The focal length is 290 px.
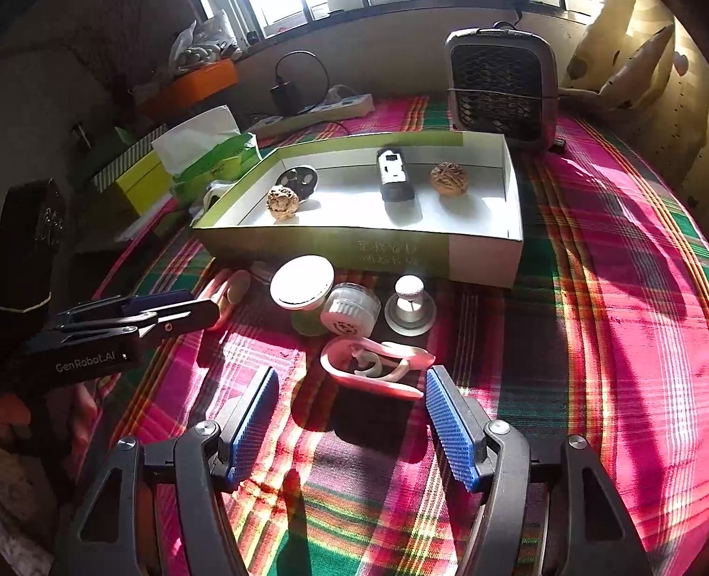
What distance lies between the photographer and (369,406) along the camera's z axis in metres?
0.124

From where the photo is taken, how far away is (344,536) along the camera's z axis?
0.086m

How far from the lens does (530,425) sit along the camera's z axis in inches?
3.84

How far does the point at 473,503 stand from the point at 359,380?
0.075 metres

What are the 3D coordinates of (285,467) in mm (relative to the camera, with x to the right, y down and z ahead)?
(-32, 84, 113)

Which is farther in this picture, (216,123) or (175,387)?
(216,123)

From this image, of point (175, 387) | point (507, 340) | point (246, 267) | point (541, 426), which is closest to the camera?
point (541, 426)

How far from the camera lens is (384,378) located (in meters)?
0.121

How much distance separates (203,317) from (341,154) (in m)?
0.208

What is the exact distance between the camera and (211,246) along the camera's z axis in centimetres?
22.0

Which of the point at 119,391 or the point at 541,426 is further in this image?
the point at 119,391

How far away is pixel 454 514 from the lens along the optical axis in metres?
0.083

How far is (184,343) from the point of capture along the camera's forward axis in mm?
181

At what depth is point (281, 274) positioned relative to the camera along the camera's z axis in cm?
15.0

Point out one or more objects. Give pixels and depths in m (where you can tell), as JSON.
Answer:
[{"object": "table", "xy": [631, 311]}, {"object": "green box", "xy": [351, 246], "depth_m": 0.163}, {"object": "pink clip", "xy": [375, 363], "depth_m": 0.130}]

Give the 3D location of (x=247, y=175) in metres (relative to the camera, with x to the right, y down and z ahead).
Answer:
(-0.107, -0.114, 0.260)

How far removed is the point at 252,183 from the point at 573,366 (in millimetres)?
303

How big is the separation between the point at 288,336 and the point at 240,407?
7.9 cm
